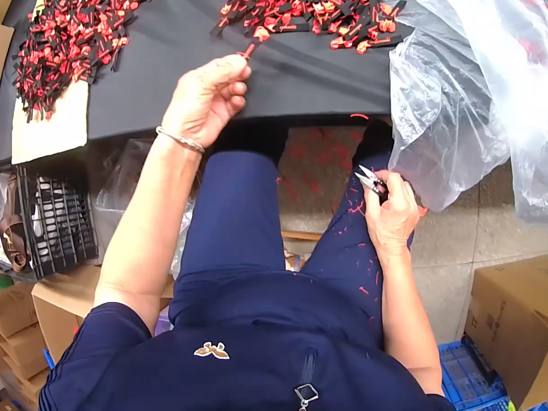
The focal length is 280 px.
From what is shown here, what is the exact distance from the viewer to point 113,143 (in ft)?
2.55

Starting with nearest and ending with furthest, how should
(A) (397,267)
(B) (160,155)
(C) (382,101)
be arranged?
(B) (160,155), (C) (382,101), (A) (397,267)

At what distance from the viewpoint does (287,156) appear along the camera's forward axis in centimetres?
106.6

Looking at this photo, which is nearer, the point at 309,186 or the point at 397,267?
the point at 397,267

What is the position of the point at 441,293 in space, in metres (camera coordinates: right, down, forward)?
(0.755, 0.399, 1.024)

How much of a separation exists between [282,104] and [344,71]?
90mm

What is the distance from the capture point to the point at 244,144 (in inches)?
19.74

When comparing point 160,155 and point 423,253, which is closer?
point 160,155

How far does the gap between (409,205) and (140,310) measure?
37.8cm

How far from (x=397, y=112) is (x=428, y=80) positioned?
5.6 centimetres

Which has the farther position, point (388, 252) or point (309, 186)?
point (309, 186)

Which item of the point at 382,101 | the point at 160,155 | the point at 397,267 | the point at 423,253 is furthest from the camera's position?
the point at 423,253

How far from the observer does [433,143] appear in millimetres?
314

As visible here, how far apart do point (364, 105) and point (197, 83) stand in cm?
19.8

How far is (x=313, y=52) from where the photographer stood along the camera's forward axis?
1.011 ft

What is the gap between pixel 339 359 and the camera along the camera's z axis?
0.24 m

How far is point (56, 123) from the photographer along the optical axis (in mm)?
380

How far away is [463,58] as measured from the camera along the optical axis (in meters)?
0.27

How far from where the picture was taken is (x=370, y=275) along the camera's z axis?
40.9cm

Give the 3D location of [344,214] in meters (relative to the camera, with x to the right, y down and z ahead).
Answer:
(0.120, 0.016, 0.457)

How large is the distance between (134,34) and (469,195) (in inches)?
50.66

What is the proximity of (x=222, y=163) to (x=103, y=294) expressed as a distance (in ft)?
0.92

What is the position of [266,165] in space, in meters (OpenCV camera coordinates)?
(-0.012, -0.067, 0.465)
